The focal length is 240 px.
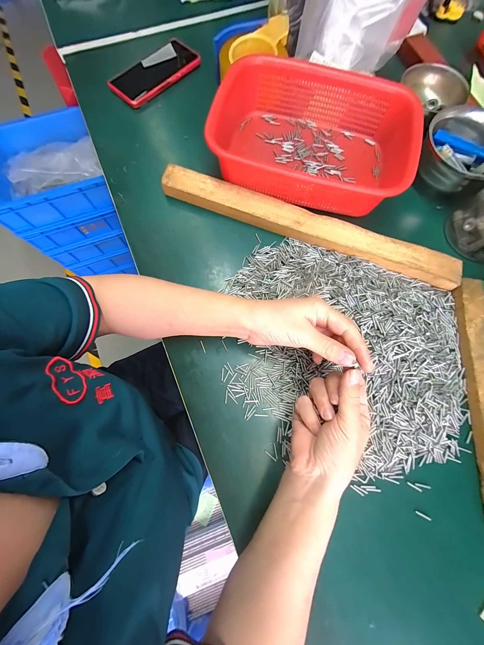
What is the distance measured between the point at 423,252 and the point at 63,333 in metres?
0.465

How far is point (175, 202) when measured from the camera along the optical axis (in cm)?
38.6

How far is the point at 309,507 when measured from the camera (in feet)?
0.709

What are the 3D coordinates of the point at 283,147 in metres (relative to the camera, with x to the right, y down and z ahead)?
(0.068, -0.290, 0.394)

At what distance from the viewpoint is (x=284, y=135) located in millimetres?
396

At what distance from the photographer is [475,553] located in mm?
267

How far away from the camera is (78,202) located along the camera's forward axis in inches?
27.61

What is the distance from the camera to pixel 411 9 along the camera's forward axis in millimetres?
385

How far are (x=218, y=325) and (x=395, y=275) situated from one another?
27.1 centimetres

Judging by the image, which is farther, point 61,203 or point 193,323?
point 61,203

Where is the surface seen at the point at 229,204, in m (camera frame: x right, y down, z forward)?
(-0.018, -0.176, 0.355)

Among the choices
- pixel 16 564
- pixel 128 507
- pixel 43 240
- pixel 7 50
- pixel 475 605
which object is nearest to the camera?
pixel 16 564

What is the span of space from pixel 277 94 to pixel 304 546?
0.601m

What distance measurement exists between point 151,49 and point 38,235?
1.966 feet

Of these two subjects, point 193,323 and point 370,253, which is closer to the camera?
point 193,323

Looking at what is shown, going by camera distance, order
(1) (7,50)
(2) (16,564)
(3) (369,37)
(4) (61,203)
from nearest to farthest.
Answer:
(2) (16,564) → (3) (369,37) → (4) (61,203) → (1) (7,50)

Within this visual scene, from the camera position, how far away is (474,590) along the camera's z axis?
10.12 inches

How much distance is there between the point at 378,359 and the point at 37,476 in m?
0.337

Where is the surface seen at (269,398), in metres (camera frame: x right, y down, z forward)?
(0.035, 0.098, 0.306)

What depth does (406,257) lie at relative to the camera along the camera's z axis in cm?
33.5

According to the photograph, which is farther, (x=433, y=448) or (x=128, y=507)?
(x=433, y=448)

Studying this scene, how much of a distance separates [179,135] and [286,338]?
410mm

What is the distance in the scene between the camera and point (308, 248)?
0.357 m
